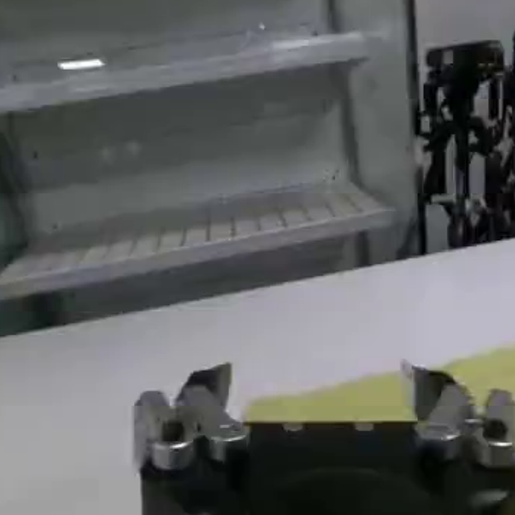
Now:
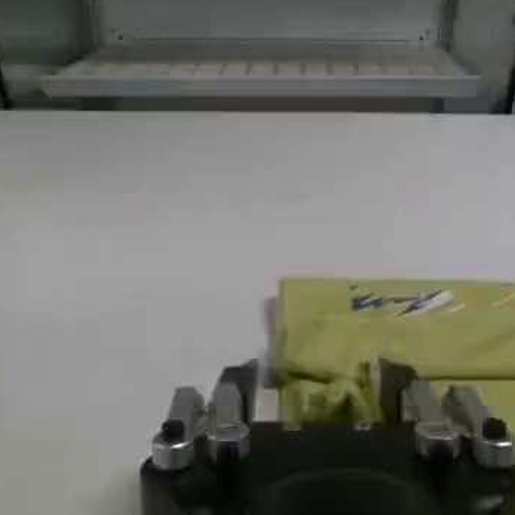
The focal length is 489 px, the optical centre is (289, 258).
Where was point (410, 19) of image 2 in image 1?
[320, 164]
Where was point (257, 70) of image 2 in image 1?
[191, 237]
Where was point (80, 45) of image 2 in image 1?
[15, 242]
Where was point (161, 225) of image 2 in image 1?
[133, 458]
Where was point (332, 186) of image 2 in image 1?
[288, 373]
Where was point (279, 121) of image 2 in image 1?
[224, 305]
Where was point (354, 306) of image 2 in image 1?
out of view
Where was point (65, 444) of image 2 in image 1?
out of view
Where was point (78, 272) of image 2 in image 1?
out of view
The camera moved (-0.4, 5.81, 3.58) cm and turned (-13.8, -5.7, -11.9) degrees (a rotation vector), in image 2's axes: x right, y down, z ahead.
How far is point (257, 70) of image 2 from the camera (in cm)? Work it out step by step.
Same point in image 1: (191, 237)
Lens distortion: small
Corrected for the turn = (191, 237) rotated by (13.8, 5.7, 11.9) degrees = (257, 102)
Parallax in y = 102 - 70 = 32 px
Pixels from centre = 102 - 258 = -156 px
Depth = (focal length × move down - pixels from centre × move ahead) / parallax = (489 × 5.81 - (-156) × 3.58) / 32 = (2841.09 - (-558.48)) / 32 = 3399.57 / 32 = 106.2 cm
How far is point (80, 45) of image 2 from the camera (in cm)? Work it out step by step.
Same point in image 1: (15, 242)
Lens distortion: small
Corrected for the turn = (15, 242) rotated by (13.8, 5.7, 11.9) degrees = (85, 73)
Parallax in y = 73 - 45 = 28 px
Pixels from centre = 73 - 258 = -185 px
Depth = (focal length × move down - pixels from centre × move ahead) / parallax = (489 × 5.81 - (-185) × 3.58) / 28 = (2841.09 - (-662.3)) / 28 = 3503.39 / 28 = 125.1 cm
